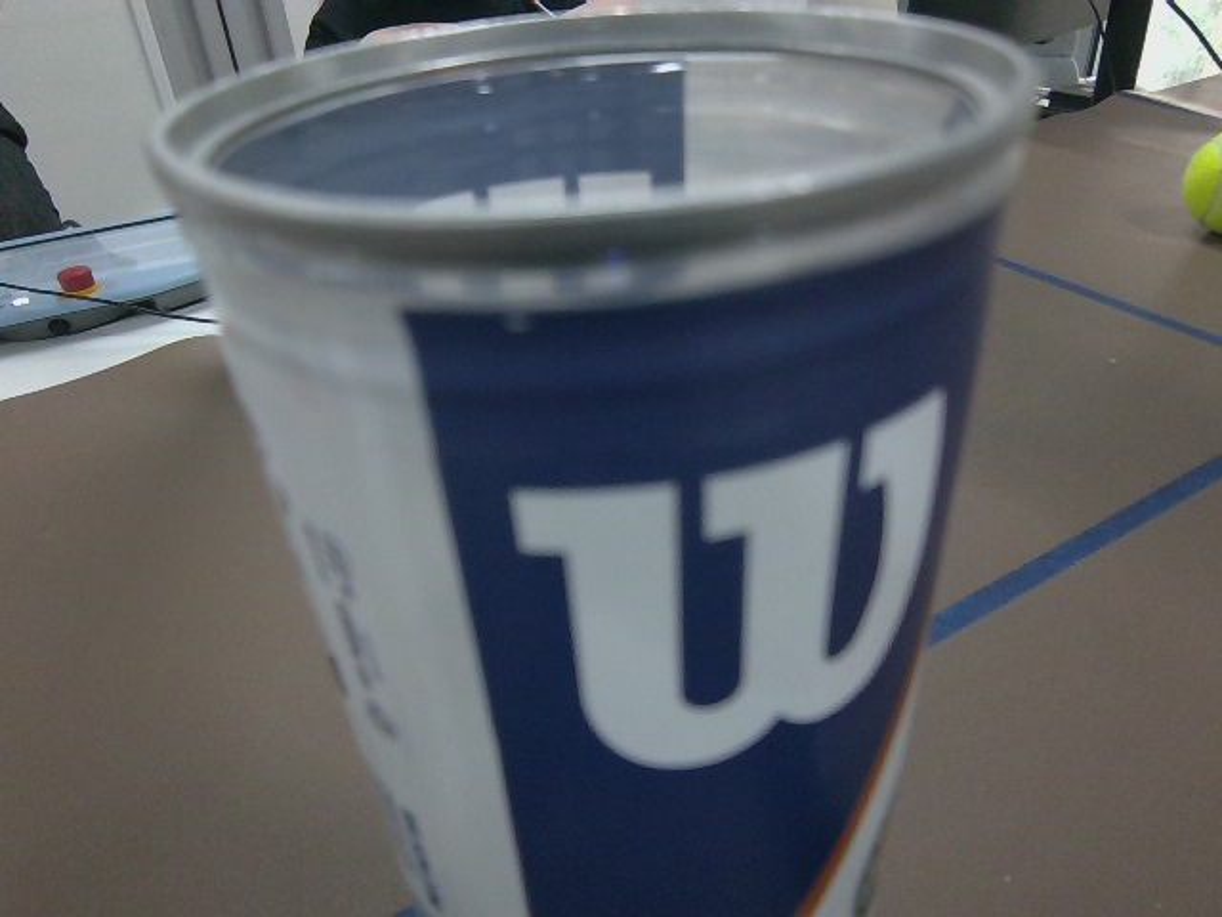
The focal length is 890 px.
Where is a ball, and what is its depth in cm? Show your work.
Pixel: (1203, 176)
Edge pixels: (1201, 148), (1201, 224)
Size in the image = 224 - 148 = 76 px
Actual size: about 4.8 cm
Distance from the camera = focal length * actual size / size in the image = 890 * 4.8 / 76 = 56.2 cm
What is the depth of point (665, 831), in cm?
8.5
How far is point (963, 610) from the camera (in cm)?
31.5
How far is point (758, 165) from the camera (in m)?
0.104
